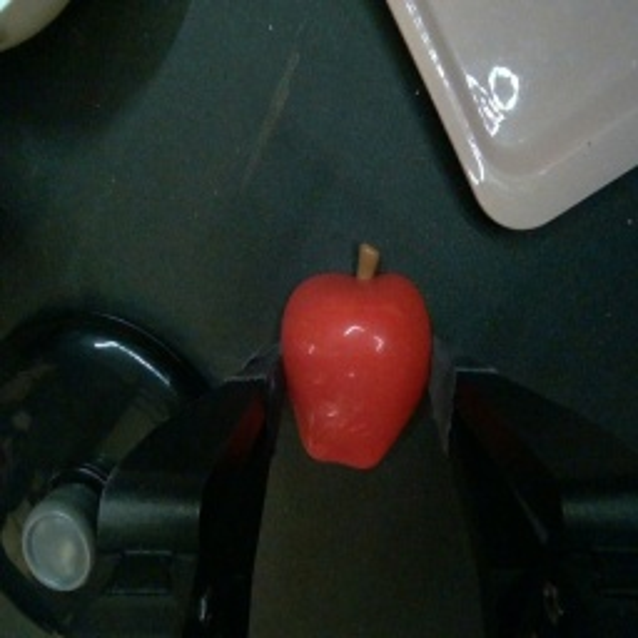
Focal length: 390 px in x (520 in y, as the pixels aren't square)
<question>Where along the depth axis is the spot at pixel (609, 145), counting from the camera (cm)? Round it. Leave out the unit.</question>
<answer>12</answer>
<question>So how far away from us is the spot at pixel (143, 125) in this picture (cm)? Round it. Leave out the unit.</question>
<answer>14</answer>
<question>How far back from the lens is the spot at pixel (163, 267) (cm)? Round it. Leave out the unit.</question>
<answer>15</answer>
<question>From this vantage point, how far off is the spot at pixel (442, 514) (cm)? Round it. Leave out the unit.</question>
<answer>16</answer>
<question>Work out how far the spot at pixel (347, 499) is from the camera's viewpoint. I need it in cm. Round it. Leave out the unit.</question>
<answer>16</answer>
